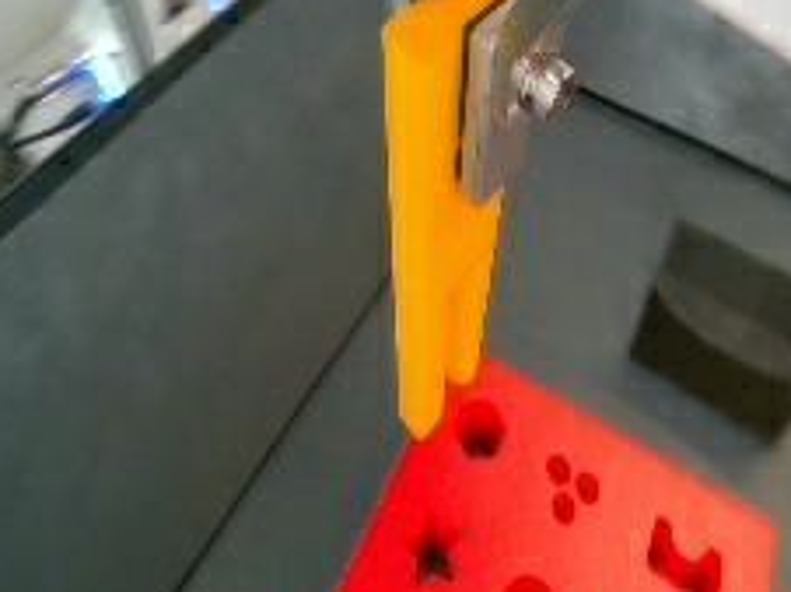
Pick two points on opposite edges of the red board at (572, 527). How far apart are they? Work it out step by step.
True size: about 25.4 cm
Opposite edges: (372, 527), (771, 527)
Size in the image = 771 - 372 = 399 px
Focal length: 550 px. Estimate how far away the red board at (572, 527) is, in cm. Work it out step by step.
Depth = focal length * true size / size in the image = 550 * 25.4 / 399 = 35.0 cm
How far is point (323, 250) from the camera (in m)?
0.473
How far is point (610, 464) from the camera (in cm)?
36.9
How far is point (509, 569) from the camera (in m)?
0.339
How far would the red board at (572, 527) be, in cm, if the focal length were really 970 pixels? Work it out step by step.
Depth = focal length * true size / size in the image = 970 * 25.4 / 399 = 61.7 cm
